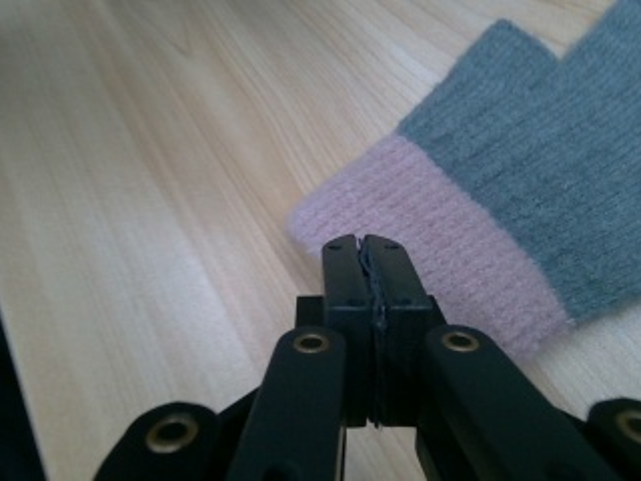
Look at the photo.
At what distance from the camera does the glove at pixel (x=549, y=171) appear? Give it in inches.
5.6 inches

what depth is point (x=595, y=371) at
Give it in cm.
12.7 centimeters

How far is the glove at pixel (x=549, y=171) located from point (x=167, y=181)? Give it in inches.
5.8 inches

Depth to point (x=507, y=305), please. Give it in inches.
4.3 inches

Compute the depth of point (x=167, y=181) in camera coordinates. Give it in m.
0.184 meters

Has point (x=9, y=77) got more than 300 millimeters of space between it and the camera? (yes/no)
no

